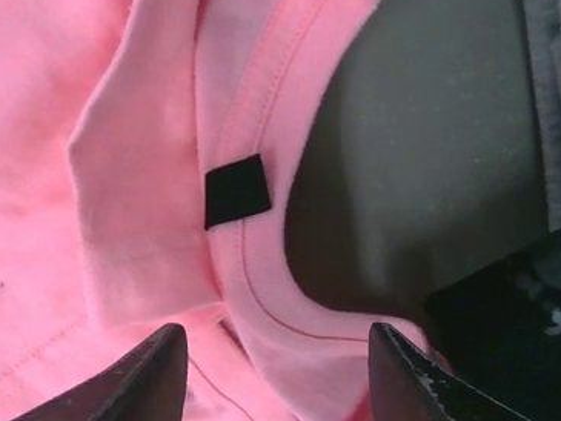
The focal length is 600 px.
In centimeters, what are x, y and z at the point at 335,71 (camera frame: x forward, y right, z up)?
(17.8, 1.6, 4.0)

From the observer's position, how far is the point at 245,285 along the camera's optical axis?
0.542 feet

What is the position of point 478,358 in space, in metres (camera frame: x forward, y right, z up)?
(0.143, 0.048, -0.036)

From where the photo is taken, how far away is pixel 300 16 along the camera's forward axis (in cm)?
16.6

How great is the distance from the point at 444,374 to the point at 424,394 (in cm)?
1.3

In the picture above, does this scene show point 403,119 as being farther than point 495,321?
Yes

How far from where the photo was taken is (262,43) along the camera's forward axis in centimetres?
16.9

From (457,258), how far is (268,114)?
7.2 cm

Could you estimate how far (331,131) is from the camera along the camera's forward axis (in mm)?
181

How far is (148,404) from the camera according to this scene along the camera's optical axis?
4.02 inches

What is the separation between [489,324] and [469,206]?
0.048 meters

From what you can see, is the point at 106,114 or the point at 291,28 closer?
the point at 106,114

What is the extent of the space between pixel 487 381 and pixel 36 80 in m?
0.133

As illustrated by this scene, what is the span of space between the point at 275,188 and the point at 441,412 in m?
0.091

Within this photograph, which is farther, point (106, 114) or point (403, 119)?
point (403, 119)

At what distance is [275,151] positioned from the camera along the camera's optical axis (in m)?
0.171

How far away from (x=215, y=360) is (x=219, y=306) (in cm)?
2.2

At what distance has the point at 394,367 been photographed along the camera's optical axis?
0.113 meters

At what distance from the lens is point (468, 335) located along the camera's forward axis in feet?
0.477

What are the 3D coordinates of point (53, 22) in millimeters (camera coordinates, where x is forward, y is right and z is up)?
(146, -54, 44)

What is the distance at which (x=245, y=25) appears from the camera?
0.542 ft
